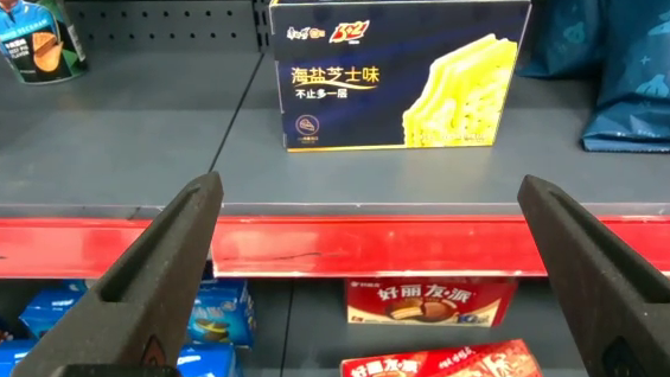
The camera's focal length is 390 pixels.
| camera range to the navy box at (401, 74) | 11.1 inches |
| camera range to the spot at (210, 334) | 22.9 inches |
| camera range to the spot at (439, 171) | 11.2 inches |
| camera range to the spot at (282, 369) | 22.9 inches |
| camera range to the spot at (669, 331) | 2.7 inches |
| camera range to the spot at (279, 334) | 24.6 inches |
